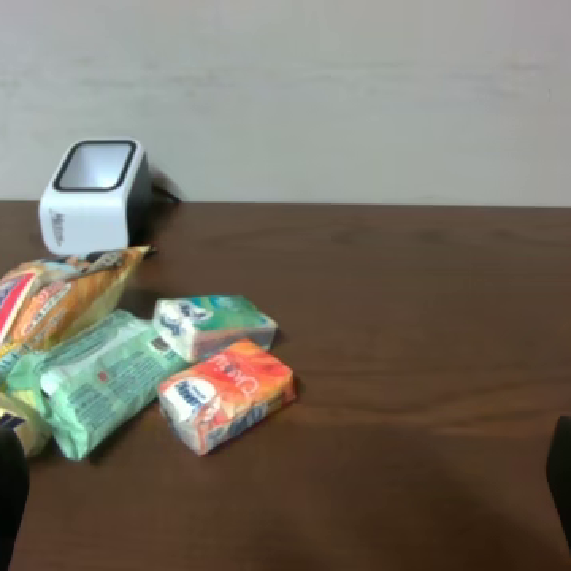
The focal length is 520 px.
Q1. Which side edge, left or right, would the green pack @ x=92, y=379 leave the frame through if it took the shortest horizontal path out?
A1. left

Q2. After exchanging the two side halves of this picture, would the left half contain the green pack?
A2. no

